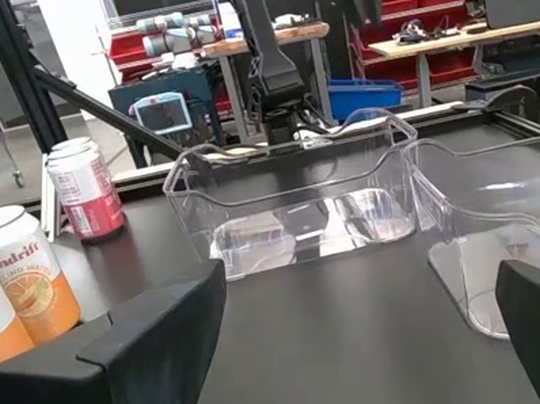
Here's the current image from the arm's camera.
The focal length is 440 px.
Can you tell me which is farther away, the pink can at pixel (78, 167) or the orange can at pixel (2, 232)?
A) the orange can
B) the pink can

B)

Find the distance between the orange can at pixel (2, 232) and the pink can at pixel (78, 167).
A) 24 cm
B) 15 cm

A)

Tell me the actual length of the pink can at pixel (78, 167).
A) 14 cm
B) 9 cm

A)

